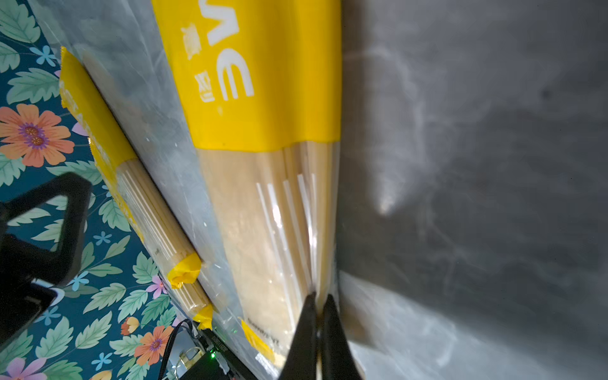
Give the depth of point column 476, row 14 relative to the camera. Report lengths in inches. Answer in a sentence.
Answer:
I'd estimate 1.9 in.
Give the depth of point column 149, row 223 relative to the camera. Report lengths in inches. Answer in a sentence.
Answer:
I'd estimate 9.7 in.
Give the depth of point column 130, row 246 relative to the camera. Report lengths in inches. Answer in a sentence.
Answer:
I'd estimate 19.8 in.
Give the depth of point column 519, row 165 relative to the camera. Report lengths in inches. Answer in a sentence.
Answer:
I'd estimate 2.1 in.
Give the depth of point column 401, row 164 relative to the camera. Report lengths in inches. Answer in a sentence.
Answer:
I'd estimate 2.8 in.
